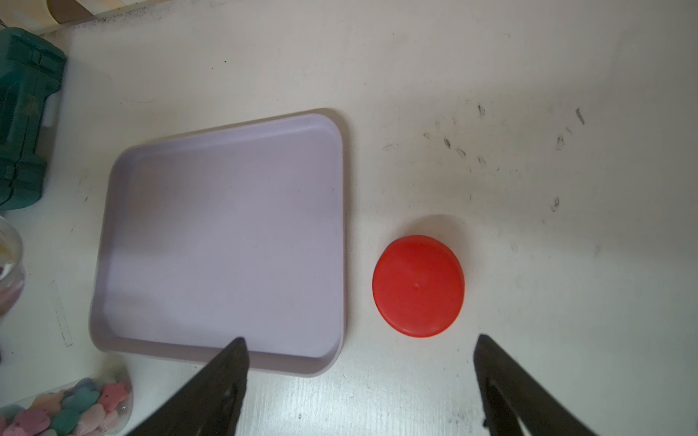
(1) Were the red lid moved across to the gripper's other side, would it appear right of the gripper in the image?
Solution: no
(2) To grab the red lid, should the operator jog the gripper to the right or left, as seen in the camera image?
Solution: right
